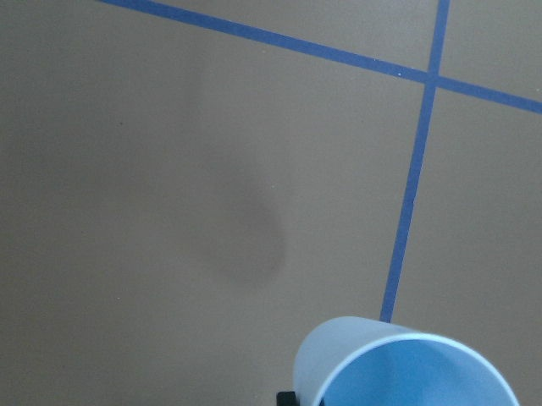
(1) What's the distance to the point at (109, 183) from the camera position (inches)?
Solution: 11.6 inches
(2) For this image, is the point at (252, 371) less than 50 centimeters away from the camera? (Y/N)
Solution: Y
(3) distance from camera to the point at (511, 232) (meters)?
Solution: 0.338 meters
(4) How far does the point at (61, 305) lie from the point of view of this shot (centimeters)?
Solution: 28.9 centimeters
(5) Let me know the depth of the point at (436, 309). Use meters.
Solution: 0.329 meters
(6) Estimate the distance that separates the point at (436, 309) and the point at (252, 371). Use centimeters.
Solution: 16.0 centimeters
